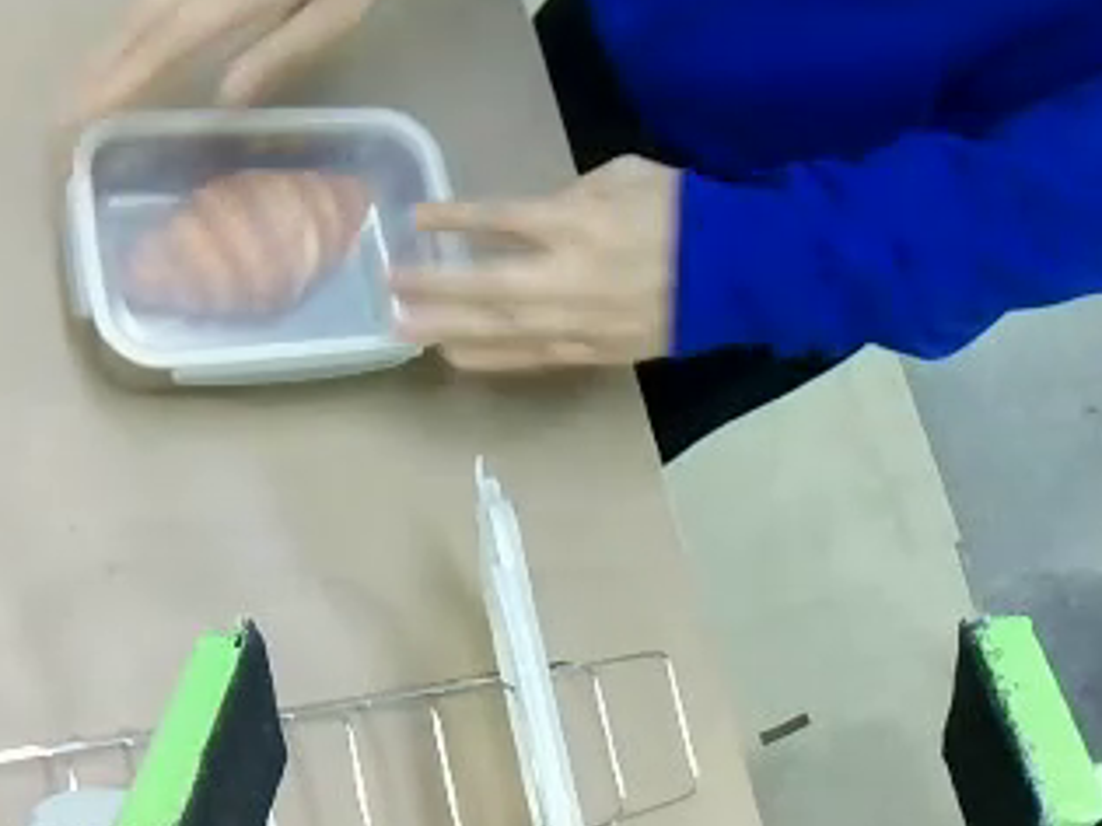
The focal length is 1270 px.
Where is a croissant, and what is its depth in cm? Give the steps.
Position in the image: (253, 239)
Endpoints: (138, 243), (351, 243)
Size in pixels = 351 − 138 = 213 px
Physical size ≈ 11.0 cm
Depth = focal length × physical size / size in pixels = 1270 × 11.0 / 213 = 65.6 cm
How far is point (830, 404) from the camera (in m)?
1.953
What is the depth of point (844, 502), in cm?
187.5
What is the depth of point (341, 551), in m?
0.600
